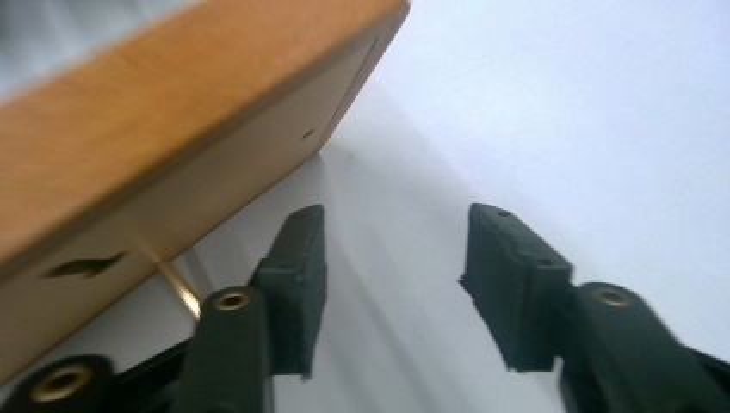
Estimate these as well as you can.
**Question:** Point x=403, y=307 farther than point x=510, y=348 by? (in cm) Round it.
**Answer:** 8cm

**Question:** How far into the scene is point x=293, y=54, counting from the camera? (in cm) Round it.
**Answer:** 7cm

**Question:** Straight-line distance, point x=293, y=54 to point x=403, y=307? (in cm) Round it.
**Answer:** 12cm

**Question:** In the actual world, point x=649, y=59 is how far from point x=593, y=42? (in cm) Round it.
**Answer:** 3cm

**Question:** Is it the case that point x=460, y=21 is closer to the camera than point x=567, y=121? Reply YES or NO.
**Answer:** NO

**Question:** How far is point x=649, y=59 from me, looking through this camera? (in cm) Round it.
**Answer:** 22cm

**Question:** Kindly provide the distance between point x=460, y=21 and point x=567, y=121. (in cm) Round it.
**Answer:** 9cm

